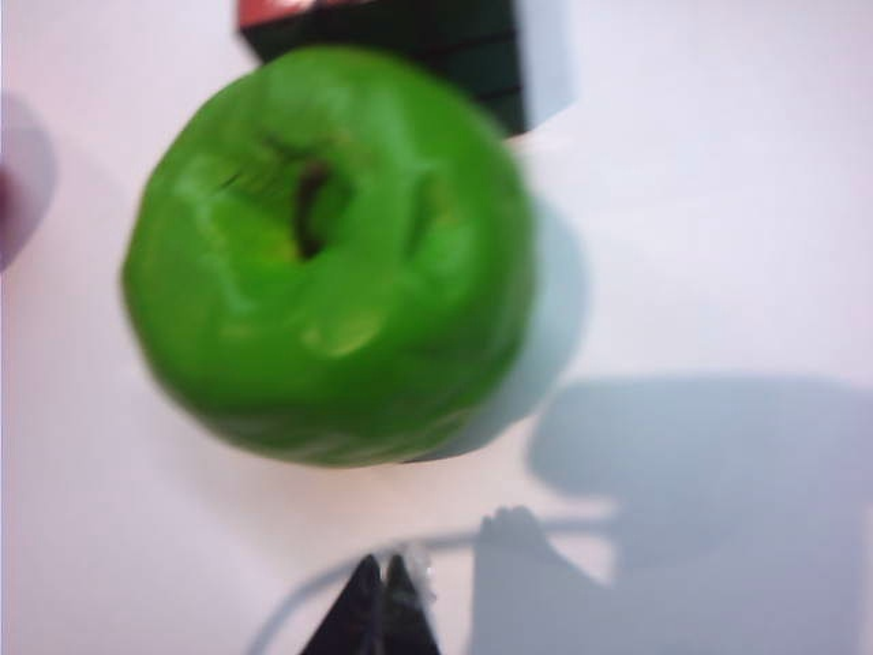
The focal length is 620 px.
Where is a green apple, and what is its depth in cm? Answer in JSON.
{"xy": [329, 251], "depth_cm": 9.9}
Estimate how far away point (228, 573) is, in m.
0.160
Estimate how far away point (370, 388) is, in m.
0.098
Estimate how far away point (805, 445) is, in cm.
13.8
